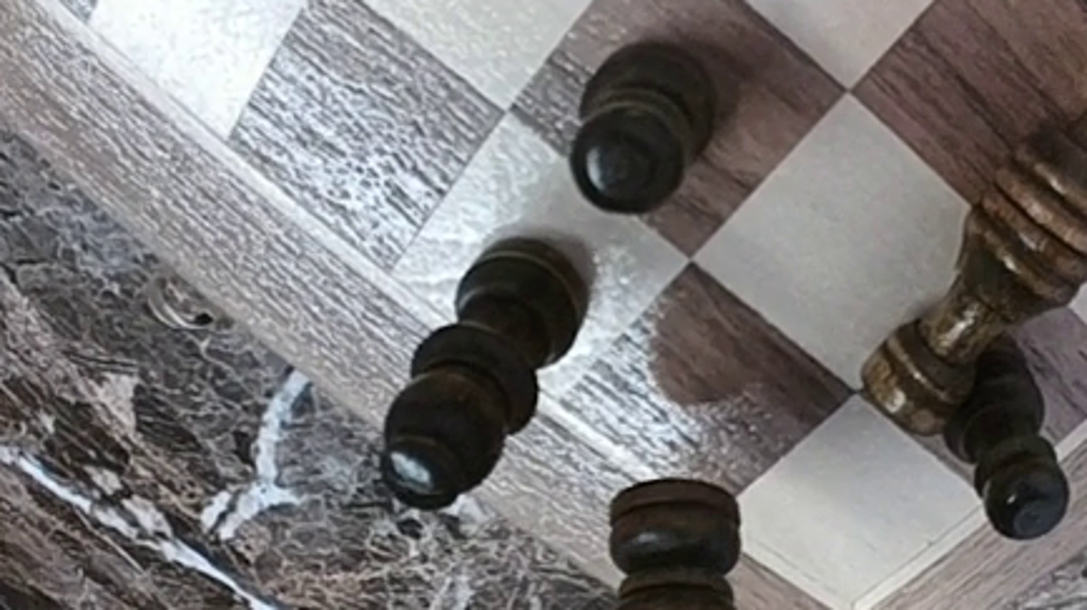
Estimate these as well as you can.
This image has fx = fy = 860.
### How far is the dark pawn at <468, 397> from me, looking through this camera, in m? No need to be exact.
0.08m

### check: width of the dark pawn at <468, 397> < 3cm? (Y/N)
Y

